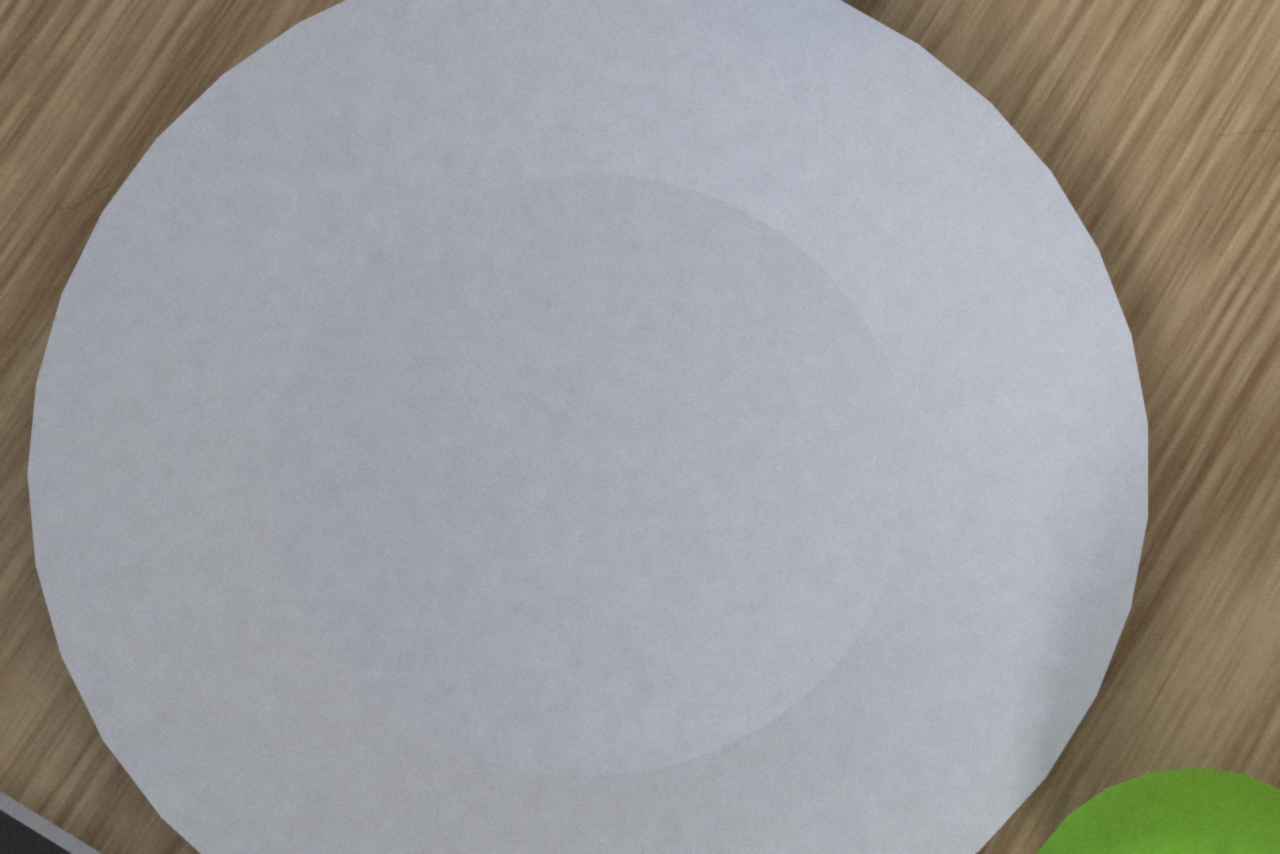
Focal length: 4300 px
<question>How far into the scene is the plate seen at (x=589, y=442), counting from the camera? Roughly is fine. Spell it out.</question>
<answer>one thousand nine millimetres</answer>
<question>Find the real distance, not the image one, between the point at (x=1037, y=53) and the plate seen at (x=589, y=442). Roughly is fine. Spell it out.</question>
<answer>one hundred forty-nine millimetres</answer>
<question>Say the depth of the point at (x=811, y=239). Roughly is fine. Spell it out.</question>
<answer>one thousand twenty-six millimetres</answer>
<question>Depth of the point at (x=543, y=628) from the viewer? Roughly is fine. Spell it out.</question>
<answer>nine hundred ninety-three millimetres</answer>
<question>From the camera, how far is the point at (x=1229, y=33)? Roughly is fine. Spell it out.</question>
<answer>one thousand fifty millimetres</answer>
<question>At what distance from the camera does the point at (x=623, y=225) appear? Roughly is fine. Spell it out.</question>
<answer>one thousand twenty-nine millimetres</answer>
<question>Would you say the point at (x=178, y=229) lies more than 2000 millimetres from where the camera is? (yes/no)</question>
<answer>no</answer>
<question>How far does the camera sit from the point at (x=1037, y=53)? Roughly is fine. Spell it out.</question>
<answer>one thousand forty-eight millimetres</answer>
